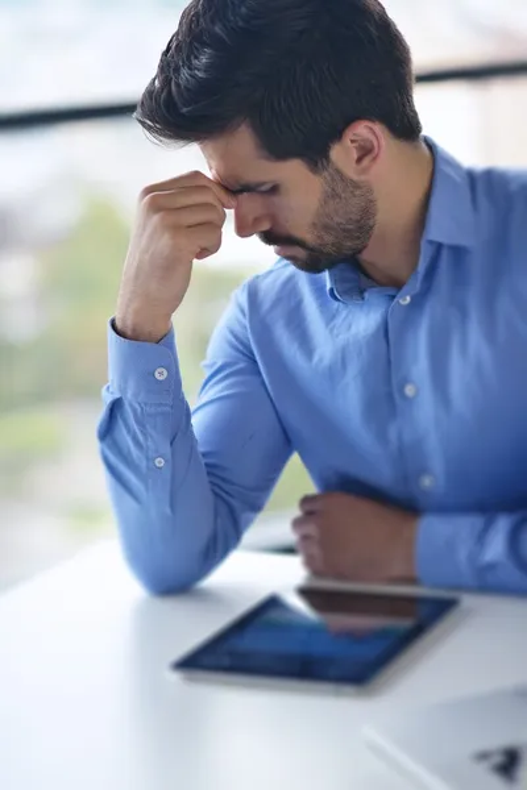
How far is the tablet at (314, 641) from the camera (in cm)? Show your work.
Opposite edges: (172, 668), (457, 600)
Actual span ≈ 25.3 cm
Apparent span = √((457 − 172)² + (668 − 600)²) = 293 px
Focal length ≈ 2010 px
Distance from the camera = focal length × actual span / apparent span = 2010 × 25.3 / 293 = 173.6 cm
